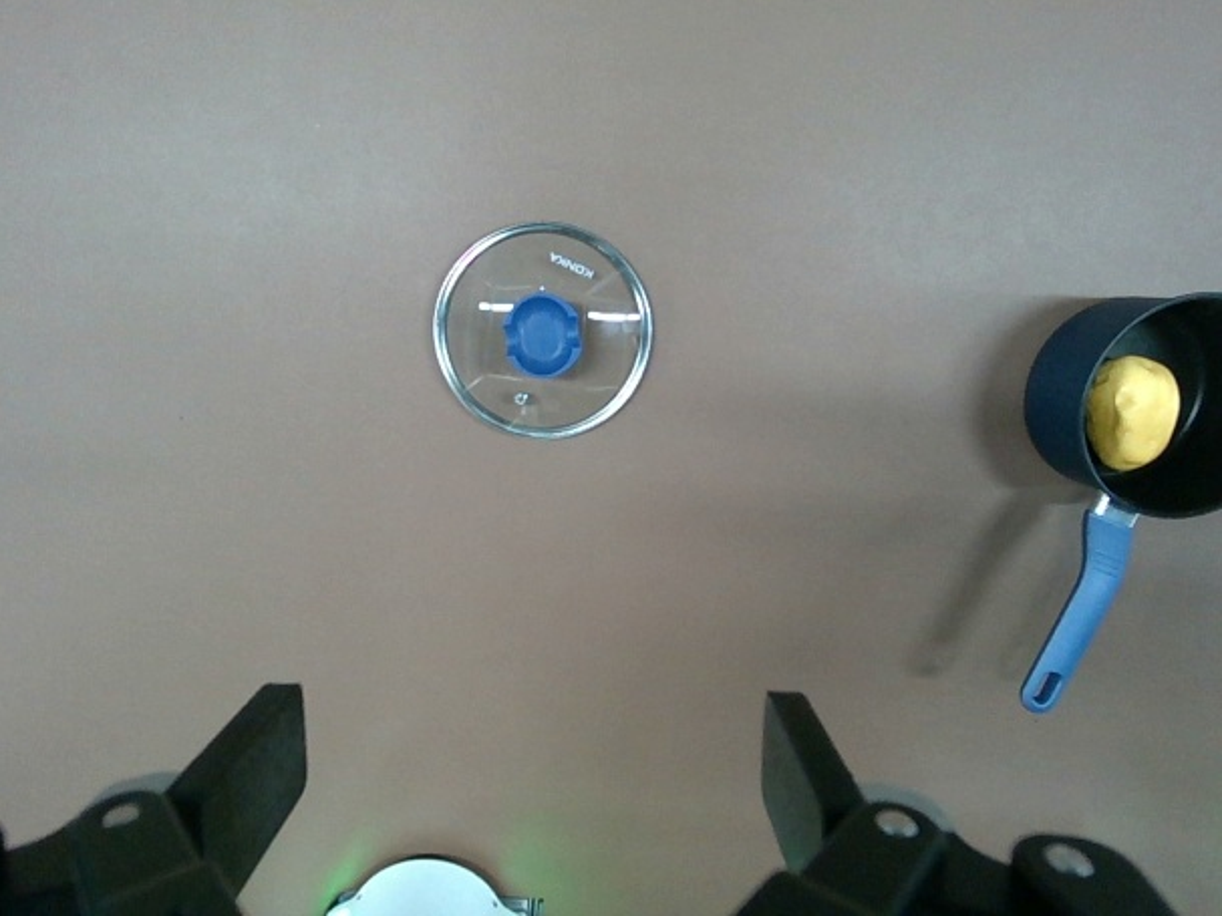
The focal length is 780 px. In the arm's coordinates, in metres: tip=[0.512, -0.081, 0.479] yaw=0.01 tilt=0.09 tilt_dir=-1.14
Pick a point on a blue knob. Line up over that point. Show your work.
Blue knob: pixel (544, 327)
Where the gripper would land: (549, 417)
Gap right in the picture ≈ -0.002 m
Gap up in the picture ≈ 0.075 m
Picture right, in the arm's axes = (cos(yaw), sin(yaw)) = (cos(0.01), sin(0.01)) = (1.000, 0.010)
Picture up, in the arm's axes = (-sin(yaw), cos(yaw)) = (-0.010, 1.000)
Move = gap right × picture right + gap up × picture up = -0.002 × (1.000, 0.010) + 0.075 × (-0.010, 1.000) = (-0.003, 0.075) m
Target = tip + move = (0.512, -0.081) + (-0.003, 0.075) = (0.509, -0.006) m
Distance to move = √((-0.003)² + 0.075²) = 0.075 m
Lined up already (within 0.02 m)? 0.075 ≥ 0.02, so no
